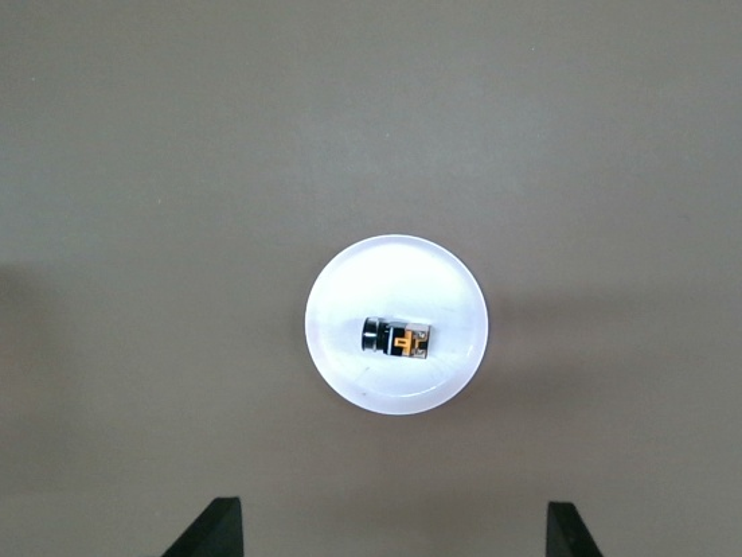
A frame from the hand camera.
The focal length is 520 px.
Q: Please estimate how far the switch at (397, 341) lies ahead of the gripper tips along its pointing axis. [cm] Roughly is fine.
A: 35 centimeters
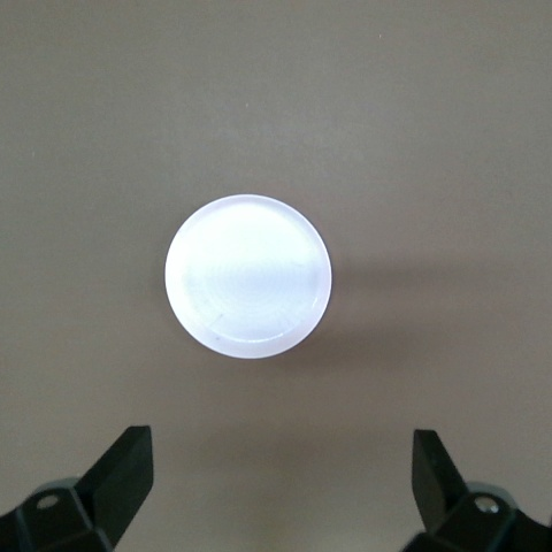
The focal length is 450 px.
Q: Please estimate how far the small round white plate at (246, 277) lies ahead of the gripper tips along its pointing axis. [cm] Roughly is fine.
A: 36 centimeters
